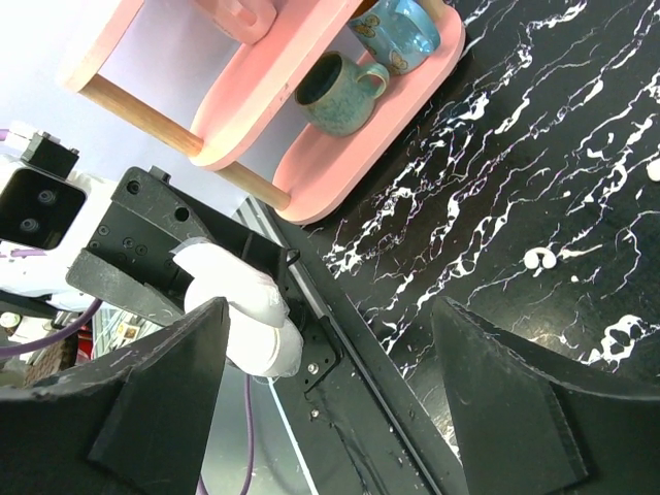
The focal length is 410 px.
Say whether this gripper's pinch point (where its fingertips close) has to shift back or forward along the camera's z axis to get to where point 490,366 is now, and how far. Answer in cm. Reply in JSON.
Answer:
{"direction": "back", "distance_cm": 5.6}

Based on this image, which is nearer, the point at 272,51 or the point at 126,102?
the point at 126,102

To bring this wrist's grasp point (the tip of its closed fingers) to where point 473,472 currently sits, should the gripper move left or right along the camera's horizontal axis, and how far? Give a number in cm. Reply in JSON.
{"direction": "right", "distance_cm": 3.9}

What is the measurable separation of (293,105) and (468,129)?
0.32 m

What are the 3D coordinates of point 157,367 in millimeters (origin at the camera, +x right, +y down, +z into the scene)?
(-39, 25, 88)

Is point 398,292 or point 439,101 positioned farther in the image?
point 439,101

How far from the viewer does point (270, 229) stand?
70.4cm

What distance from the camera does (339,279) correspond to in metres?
0.56

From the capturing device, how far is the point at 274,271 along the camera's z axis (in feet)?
0.76

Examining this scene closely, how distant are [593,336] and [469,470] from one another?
303mm

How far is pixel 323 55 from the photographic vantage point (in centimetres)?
56.7

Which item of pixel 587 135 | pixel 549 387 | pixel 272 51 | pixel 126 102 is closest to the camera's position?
pixel 549 387

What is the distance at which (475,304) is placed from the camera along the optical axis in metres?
0.42

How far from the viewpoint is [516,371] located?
0.08m

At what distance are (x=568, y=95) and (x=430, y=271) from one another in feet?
0.81

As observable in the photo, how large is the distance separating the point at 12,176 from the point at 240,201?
0.59 meters

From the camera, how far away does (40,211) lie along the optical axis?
22.0 cm

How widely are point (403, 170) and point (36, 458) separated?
1.766ft

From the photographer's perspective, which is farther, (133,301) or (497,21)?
(497,21)

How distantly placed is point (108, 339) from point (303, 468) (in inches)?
26.89

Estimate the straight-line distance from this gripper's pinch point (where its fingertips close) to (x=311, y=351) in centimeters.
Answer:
39.9

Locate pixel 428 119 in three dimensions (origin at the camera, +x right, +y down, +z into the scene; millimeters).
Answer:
(132, -185, 562)

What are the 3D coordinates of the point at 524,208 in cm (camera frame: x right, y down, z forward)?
(20.3, -4.6, 42.8)

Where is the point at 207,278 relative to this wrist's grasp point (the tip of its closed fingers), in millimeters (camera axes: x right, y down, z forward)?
(-51, -8, 19)

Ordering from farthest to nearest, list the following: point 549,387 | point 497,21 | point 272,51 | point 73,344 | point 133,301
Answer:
1. point 73,344
2. point 497,21
3. point 272,51
4. point 133,301
5. point 549,387

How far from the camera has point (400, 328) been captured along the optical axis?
0.47 metres

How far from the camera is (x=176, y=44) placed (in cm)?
57.5
